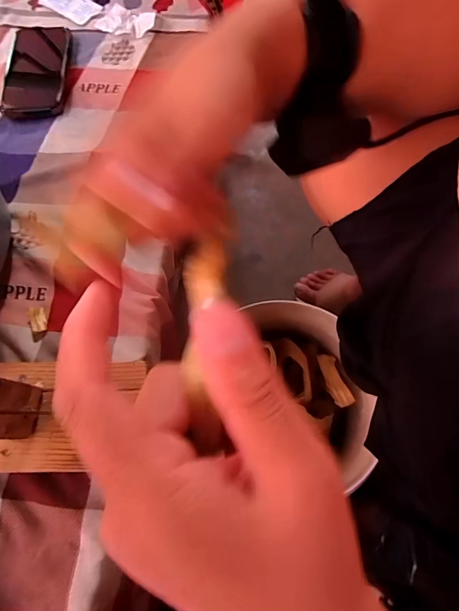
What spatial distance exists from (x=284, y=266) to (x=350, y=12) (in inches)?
22.95

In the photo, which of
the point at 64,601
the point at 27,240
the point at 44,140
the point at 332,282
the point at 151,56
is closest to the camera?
the point at 64,601

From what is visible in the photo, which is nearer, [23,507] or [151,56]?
[23,507]

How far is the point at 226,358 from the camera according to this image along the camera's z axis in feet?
0.35

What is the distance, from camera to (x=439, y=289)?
33.1cm

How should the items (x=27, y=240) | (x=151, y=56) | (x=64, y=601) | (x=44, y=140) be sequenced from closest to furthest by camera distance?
(x=64, y=601)
(x=27, y=240)
(x=44, y=140)
(x=151, y=56)

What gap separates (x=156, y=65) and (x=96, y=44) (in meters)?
0.10

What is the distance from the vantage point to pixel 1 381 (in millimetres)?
254

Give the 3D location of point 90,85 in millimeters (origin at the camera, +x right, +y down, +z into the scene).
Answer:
(-184, -293, 475)

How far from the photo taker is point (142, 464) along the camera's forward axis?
4.00 inches

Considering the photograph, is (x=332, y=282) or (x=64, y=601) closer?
(x=64, y=601)

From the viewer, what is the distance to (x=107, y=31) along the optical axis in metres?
0.52

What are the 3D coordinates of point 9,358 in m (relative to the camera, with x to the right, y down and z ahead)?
(-0.211, 0.051, 0.344)

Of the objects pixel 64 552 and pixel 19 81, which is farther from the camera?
pixel 19 81

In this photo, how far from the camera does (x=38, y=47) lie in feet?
2.21

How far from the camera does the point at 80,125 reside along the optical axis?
0.45 m

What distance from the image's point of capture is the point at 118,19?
0.52 metres

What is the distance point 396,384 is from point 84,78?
0.54 m

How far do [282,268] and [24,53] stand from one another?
25.64 inches

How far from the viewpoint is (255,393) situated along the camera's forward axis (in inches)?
4.07

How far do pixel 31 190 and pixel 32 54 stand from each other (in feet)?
1.53

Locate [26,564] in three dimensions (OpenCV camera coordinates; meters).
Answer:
(-0.163, 0.208, 0.288)
